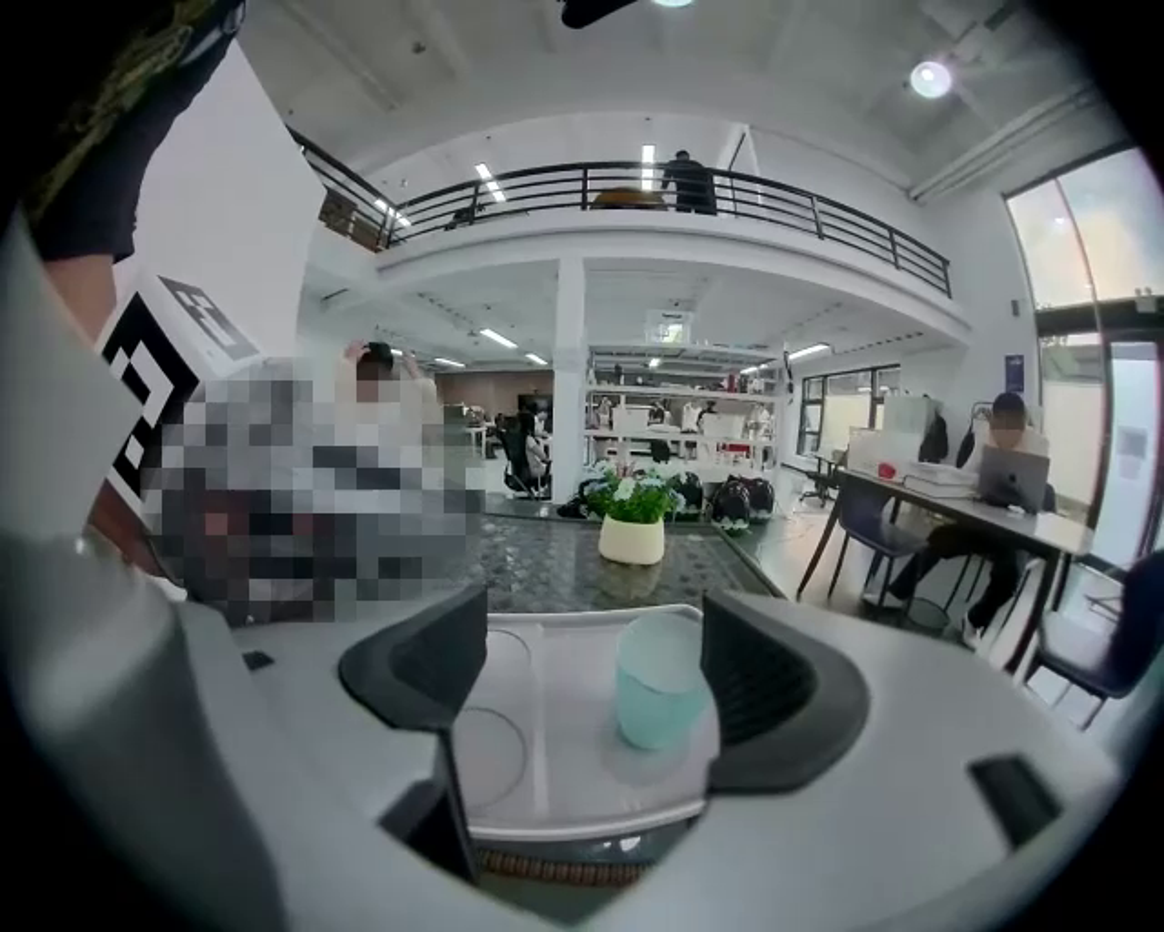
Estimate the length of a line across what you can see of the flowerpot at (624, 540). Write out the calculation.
True size ≈ 12.0 cm
Opposite edges: (598, 539), (664, 543)
Apparent size = sqrt((664 - 598)^2 + (543 - 539)^2) = 66 px
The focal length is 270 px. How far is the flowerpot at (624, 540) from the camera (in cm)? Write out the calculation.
Distance from the camera = focal length * true size / apparent size = 270 * 12.0 / 66 = 49.1 cm
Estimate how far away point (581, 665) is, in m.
0.253
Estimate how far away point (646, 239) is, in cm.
208.6
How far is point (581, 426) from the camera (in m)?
2.535
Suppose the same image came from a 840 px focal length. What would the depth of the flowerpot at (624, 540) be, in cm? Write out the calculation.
Distance from the camera = focal length * true size / apparent size = 840 * 12.0 / 66 = 152.7 cm
